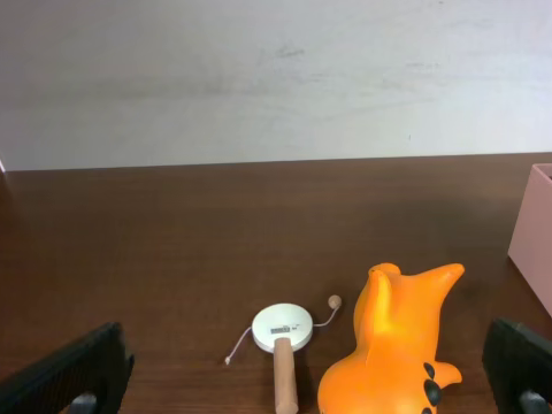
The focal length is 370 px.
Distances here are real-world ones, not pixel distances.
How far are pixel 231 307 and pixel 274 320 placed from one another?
51 mm

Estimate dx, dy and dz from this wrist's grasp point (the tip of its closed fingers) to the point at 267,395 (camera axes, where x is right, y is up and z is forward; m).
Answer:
(-0.014, -0.100, 0.172)

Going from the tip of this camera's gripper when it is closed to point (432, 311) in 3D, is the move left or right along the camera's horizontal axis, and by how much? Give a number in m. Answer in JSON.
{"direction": "right", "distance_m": 0.102}

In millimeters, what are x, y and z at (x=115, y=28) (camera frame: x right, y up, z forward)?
(-231, 259, 561)

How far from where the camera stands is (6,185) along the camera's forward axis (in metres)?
0.647

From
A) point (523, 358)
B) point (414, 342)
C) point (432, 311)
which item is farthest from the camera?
point (432, 311)

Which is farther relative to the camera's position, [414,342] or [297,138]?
[297,138]

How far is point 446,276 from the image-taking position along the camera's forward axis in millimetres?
266

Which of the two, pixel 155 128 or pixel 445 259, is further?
pixel 155 128

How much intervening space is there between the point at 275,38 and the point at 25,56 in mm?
381

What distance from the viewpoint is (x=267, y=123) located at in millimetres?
603

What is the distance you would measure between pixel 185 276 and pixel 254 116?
11.97 inches

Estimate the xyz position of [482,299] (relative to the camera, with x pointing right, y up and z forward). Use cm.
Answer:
(18.6, -8.4, 31.9)

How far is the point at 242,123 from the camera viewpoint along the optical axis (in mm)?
608

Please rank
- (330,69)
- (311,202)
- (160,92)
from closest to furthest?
(311,202) < (330,69) < (160,92)

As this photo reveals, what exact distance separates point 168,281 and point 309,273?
0.144 meters

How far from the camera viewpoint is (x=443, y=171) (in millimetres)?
544

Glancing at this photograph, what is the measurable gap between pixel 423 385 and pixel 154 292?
0.268 m

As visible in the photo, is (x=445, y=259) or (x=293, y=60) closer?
(x=445, y=259)

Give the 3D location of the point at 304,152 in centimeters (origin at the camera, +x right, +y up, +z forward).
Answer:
(4.8, 9.1, 62.0)

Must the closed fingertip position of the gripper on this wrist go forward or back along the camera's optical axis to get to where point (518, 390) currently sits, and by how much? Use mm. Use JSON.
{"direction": "back", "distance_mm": 17}

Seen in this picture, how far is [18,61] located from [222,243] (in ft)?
1.483

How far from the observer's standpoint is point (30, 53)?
0.594 metres

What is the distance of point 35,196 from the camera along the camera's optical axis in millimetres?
601

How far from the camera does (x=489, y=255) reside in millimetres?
369

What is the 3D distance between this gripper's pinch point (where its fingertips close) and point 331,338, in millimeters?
224

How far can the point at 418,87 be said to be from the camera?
1.797 ft
